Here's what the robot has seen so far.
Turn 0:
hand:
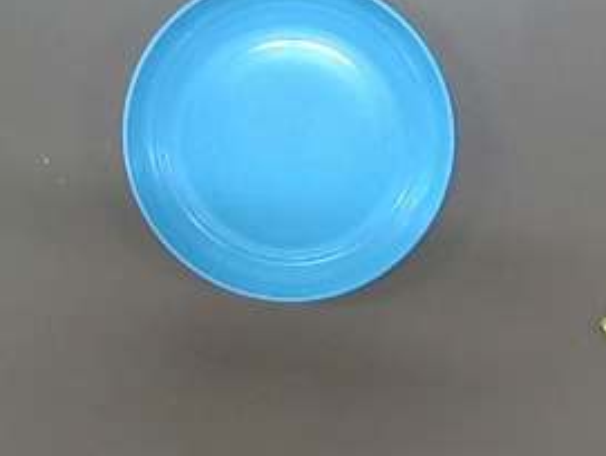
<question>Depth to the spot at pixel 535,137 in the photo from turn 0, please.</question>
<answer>53.3 centimetres</answer>
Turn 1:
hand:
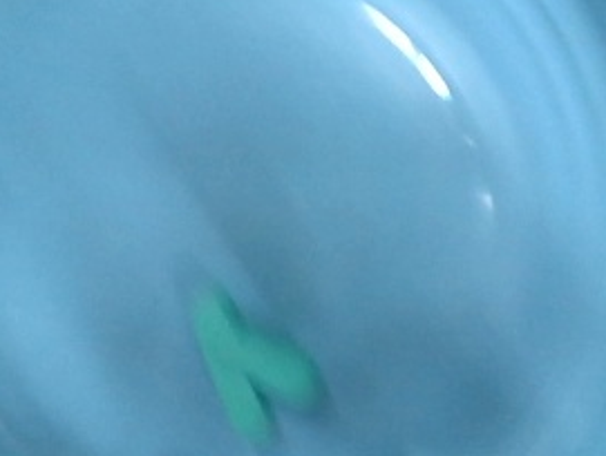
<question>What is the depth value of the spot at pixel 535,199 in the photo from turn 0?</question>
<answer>54.2 centimetres</answer>
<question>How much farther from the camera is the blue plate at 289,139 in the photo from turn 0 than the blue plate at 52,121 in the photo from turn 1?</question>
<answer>33.7 centimetres</answer>
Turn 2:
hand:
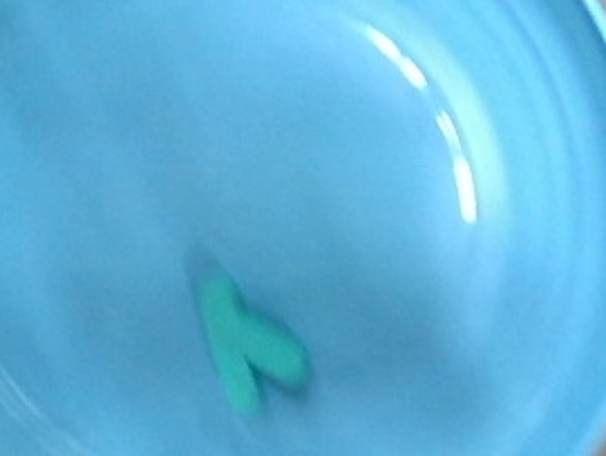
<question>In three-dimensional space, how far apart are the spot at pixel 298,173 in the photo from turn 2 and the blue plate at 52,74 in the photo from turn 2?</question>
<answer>6.5 centimetres</answer>
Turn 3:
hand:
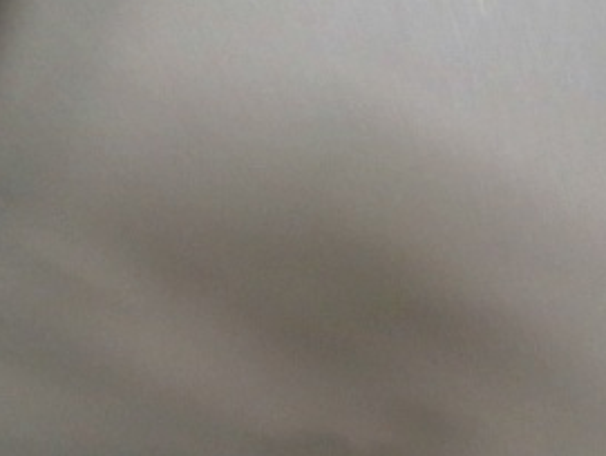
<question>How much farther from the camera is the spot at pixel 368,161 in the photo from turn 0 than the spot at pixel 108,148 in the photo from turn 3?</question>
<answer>31.9 centimetres</answer>
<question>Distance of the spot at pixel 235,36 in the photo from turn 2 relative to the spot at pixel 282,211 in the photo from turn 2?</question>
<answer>4.4 centimetres</answer>
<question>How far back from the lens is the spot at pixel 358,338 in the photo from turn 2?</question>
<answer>21.9 centimetres</answer>
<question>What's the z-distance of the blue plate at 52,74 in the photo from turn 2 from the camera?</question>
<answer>21.4 centimetres</answer>
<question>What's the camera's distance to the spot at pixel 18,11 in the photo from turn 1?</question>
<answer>19.2 centimetres</answer>
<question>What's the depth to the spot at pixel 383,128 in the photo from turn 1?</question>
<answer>18.6 centimetres</answer>
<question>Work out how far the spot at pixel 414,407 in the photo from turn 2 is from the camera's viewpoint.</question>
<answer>22.0 centimetres</answer>
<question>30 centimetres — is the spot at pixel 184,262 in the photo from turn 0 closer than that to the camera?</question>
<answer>no</answer>
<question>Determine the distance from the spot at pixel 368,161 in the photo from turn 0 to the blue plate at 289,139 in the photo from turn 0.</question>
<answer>5.0 centimetres</answer>
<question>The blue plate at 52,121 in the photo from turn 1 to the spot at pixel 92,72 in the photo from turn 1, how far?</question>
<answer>1.5 centimetres</answer>
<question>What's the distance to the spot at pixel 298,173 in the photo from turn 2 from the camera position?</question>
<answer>21.3 centimetres</answer>
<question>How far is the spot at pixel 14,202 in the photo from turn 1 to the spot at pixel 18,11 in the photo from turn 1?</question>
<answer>4.3 centimetres</answer>
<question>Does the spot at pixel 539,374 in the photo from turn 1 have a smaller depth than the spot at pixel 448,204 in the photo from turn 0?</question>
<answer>yes</answer>
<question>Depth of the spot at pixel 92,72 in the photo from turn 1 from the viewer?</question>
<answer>19.4 centimetres</answer>
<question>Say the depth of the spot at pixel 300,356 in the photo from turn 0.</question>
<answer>57.0 centimetres</answer>
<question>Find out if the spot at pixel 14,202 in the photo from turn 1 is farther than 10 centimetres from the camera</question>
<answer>yes</answer>
